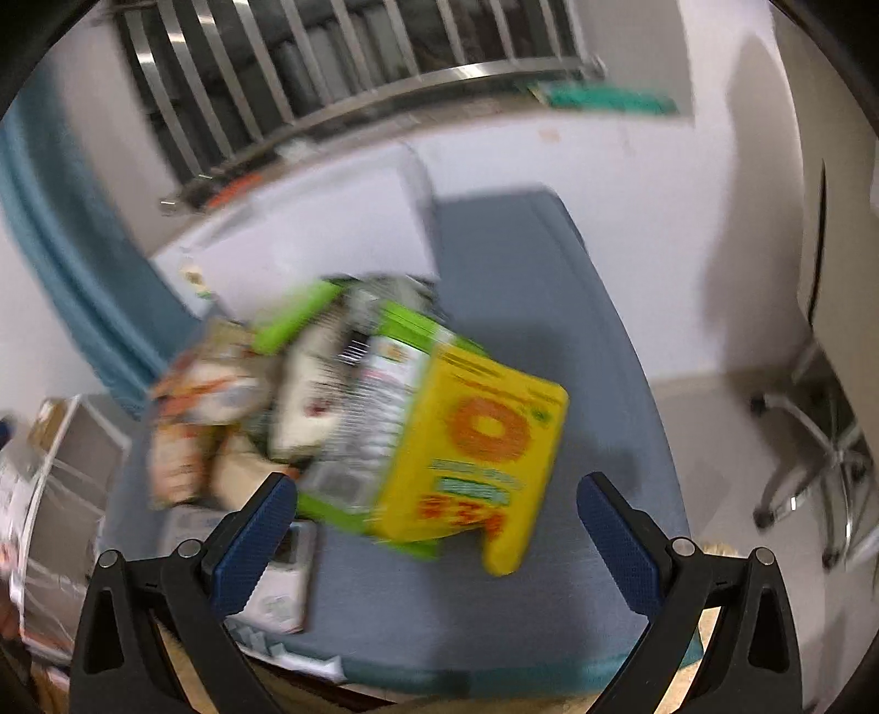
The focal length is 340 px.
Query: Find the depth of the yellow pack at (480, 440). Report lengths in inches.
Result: around 7.0 inches
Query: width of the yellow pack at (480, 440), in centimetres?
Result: around 8.0 centimetres
